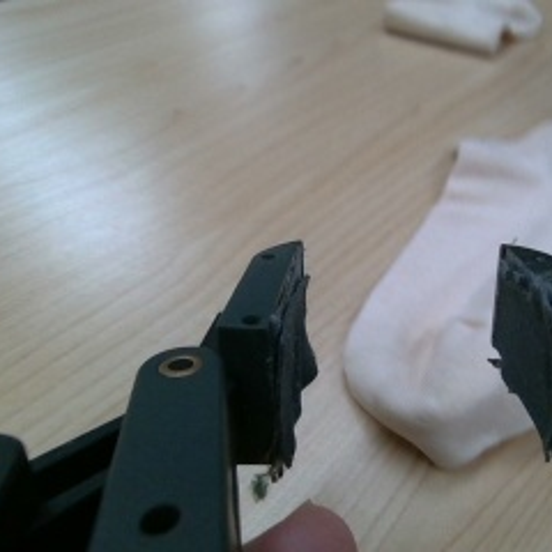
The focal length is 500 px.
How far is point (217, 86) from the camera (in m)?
0.290
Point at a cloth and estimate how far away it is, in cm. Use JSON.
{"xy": [461, 24], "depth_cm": 32.3}
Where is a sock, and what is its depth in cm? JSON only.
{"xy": [550, 192], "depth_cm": 22.0}
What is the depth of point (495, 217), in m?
0.207
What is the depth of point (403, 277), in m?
0.186
